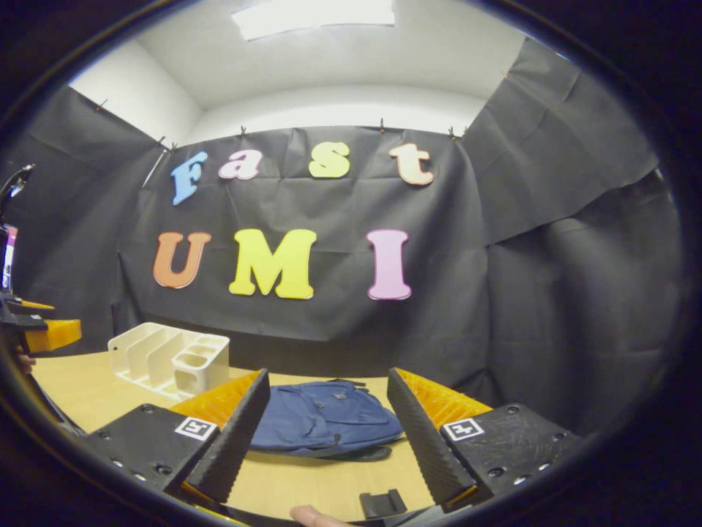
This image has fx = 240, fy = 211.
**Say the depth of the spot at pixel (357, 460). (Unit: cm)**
31.7 centimetres.

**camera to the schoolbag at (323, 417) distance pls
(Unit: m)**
0.414 metres.

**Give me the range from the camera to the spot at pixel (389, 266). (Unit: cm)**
87.4 centimetres.

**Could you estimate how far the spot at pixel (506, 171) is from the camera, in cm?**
72.9 centimetres.

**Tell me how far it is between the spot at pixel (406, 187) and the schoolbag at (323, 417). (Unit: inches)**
39.1 inches.

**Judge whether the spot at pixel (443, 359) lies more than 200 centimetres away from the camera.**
No.

